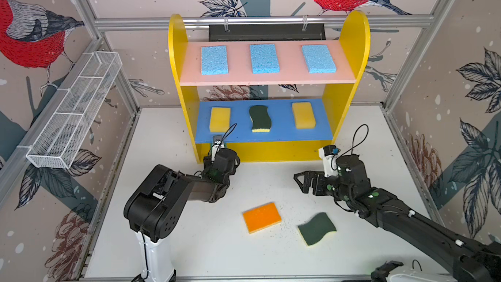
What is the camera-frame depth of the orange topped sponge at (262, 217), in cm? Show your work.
Real size ~ 11.7 cm
Opposite edges: (245, 223), (278, 211)
Size in the image = sqrt((278 - 245)**2 + (223 - 211)**2) = 35 px
Focal length ~ 270 px
Depth = focal length * real size / size in the image = 270 * 11.7 / 35 = 90.3 cm
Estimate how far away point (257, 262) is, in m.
0.814
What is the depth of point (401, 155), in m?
1.072
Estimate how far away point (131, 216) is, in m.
0.517
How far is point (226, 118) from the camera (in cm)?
96.6
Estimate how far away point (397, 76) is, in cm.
115.2
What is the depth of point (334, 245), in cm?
84.9
